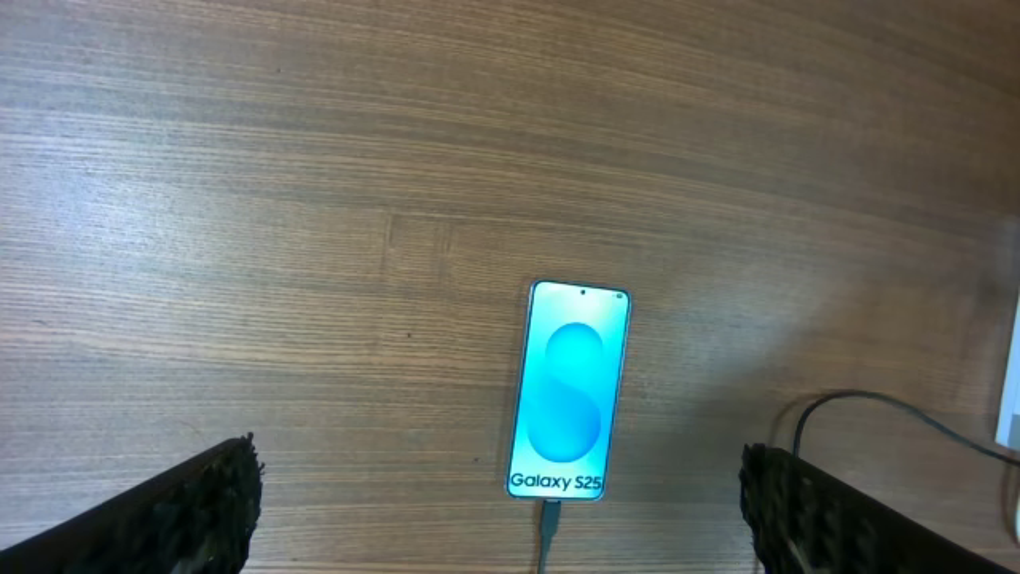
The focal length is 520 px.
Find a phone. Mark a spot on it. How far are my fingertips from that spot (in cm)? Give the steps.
Where the fingertips would meet: pixel (505, 471), depth ≈ 9.5 cm
Phone: pixel (579, 313), depth ≈ 34.4 cm
Ahead = object depth − fingertip depth = 34.4 − 9.5 = 24.9 cm
Right of the fingertips ≈ 4.6 cm
Down from the fingertips ≈ -1.7 cm
Straight-line distance = √(ahead² + right² + down²) = √(24.9² + 4.6² + (-1.7)²) = 25.4 cm
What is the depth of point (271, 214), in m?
0.306
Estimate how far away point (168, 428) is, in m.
0.299
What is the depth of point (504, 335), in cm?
34.2
